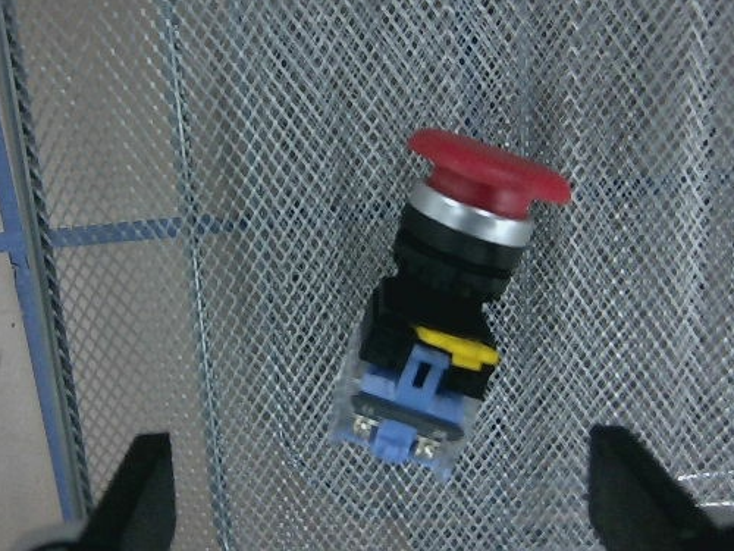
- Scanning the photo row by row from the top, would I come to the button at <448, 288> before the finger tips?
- yes
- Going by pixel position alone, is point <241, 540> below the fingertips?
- yes
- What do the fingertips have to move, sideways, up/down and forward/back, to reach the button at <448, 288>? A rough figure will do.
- 2 centimeters to the right / 3 centimeters up / 4 centimeters forward
